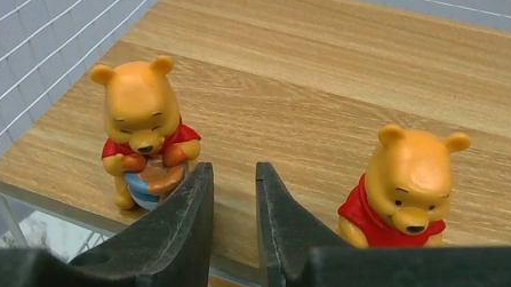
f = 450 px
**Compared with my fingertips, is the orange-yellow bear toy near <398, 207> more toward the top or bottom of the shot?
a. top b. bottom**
b

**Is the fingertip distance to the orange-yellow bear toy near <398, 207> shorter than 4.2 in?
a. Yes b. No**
a

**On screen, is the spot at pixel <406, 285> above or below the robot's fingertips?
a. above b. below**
b

